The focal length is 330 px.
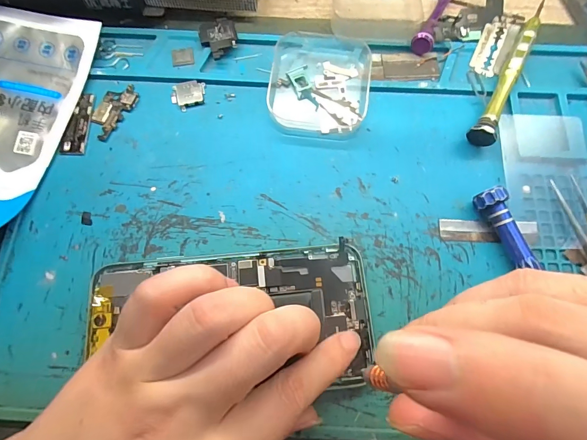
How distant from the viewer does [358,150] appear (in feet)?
0.70

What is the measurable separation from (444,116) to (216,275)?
0.586ft

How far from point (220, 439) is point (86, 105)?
0.21 m

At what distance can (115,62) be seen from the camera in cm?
23.0

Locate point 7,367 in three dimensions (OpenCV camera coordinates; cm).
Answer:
(-15.2, 7.8, 17.7)

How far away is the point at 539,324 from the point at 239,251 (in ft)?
0.48

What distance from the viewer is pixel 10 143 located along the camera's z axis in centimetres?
20.7

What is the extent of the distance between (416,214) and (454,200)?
1.03 inches

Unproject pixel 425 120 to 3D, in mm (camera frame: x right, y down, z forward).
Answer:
(88, -66, 219)

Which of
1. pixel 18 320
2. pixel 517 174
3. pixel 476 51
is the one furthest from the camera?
pixel 476 51

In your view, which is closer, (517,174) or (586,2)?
(517,174)

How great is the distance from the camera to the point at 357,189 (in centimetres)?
20.6

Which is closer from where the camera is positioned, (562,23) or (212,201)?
(212,201)

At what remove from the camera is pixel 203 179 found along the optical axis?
20.8 cm

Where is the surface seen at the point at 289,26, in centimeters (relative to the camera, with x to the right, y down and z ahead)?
(-0.3, -14.3, 24.6)

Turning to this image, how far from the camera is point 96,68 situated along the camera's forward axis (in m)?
0.22

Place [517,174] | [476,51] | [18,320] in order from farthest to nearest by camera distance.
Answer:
[476,51]
[517,174]
[18,320]

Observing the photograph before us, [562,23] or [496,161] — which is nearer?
[496,161]

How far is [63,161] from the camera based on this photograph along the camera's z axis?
0.683 ft

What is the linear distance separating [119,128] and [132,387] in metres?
0.16

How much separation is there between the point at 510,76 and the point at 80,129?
0.912ft

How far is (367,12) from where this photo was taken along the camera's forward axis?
0.25 metres

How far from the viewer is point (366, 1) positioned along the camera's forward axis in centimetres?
25.4
